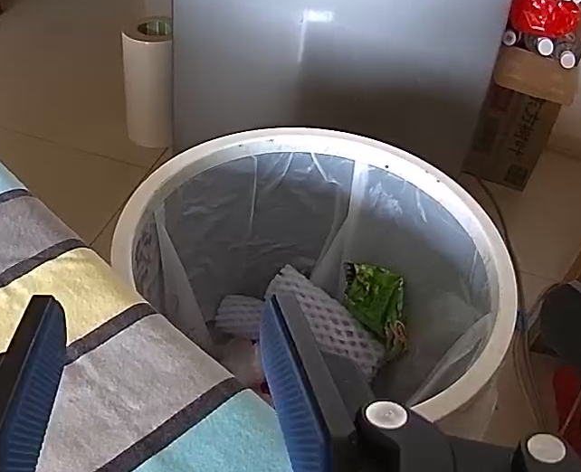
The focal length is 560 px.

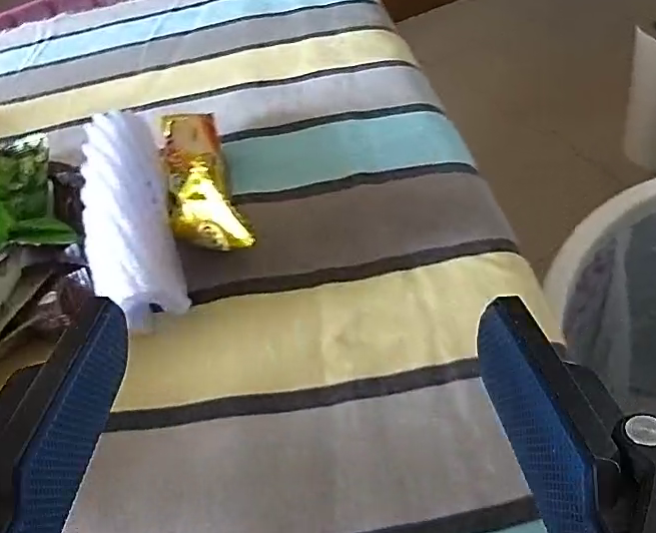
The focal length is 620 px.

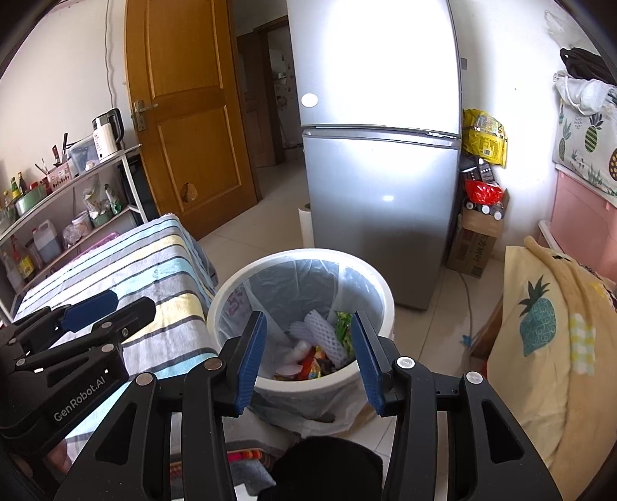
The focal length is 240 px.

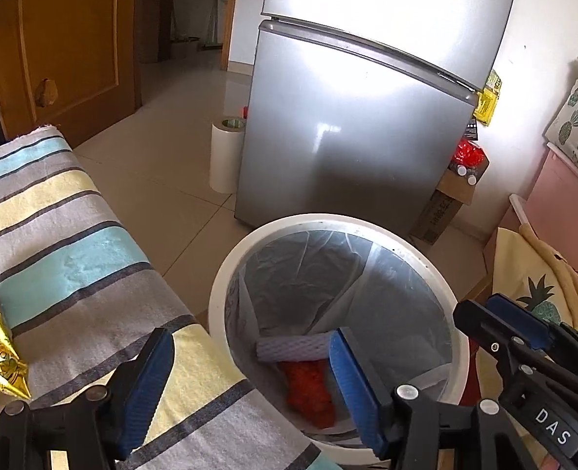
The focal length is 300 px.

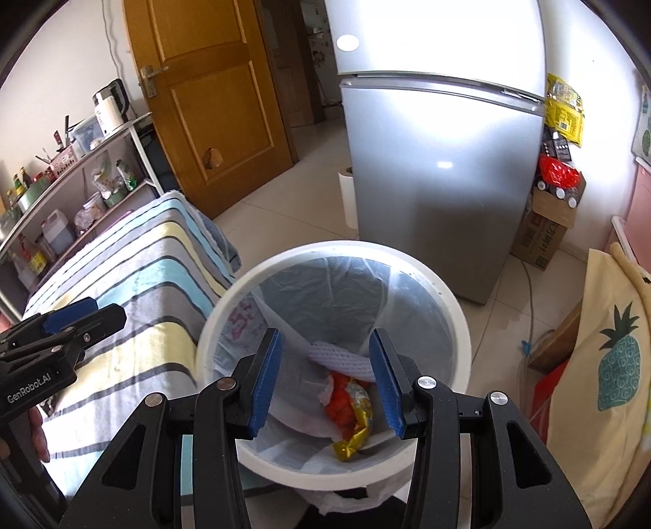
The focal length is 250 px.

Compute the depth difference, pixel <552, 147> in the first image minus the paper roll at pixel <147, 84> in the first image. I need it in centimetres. 30.6 cm, approximately.
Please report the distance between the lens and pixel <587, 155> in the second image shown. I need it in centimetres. 104.8 cm or so.
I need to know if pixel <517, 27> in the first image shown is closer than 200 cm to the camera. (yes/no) yes
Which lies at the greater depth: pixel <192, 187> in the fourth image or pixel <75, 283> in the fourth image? I'd go with pixel <192, 187> in the fourth image.
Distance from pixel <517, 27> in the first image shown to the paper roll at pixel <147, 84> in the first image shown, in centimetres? Around 72.8 cm, point to point.
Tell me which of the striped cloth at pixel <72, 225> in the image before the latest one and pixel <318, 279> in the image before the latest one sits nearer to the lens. the striped cloth at pixel <72, 225> in the image before the latest one
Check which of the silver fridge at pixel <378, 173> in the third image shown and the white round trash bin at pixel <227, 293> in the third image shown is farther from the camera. The farther one is the silver fridge.
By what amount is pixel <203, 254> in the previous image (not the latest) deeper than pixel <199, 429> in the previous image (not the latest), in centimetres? I'd say 72.1 cm.
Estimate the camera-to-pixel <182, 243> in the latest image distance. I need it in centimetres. It's 31.4 cm away.
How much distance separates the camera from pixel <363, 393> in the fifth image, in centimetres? I'd estimate 31.0 cm.
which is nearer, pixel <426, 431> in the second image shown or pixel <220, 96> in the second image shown The nearer one is pixel <426, 431> in the second image shown.
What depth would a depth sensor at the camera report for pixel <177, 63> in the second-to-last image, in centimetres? Approximately 230.3 cm.
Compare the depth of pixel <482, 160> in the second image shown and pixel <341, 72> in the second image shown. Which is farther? Looks like pixel <482, 160> in the second image shown.
